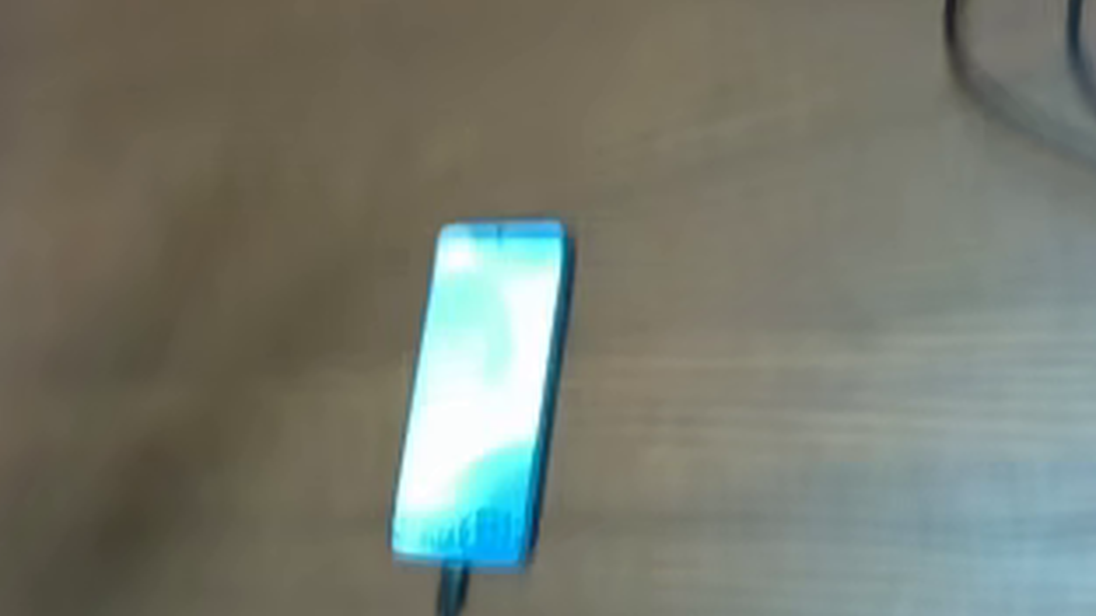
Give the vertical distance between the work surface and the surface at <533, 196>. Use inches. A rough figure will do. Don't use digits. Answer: Zero inches.
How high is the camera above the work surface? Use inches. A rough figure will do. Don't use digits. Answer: Eighteen inches.
